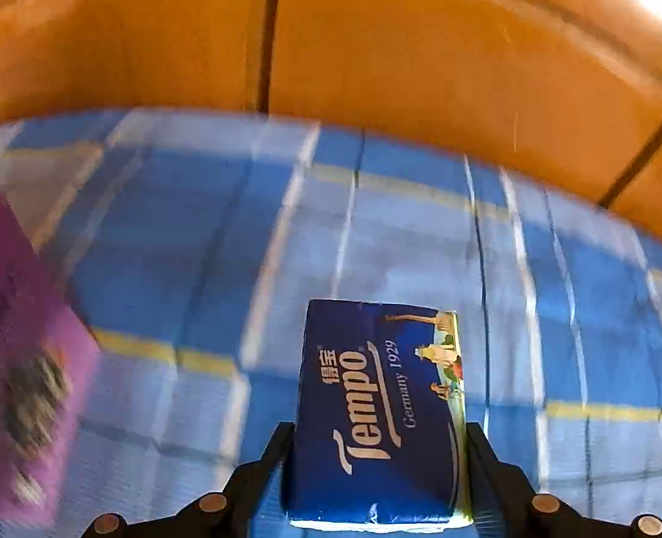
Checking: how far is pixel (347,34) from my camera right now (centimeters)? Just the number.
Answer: 26.2
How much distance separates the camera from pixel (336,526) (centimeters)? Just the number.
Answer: 8.3
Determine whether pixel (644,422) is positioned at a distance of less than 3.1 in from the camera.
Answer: No.
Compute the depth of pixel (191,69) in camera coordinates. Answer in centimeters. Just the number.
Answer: 29.5
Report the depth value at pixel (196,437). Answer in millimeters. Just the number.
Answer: 158
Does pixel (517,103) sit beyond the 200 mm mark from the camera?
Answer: Yes.
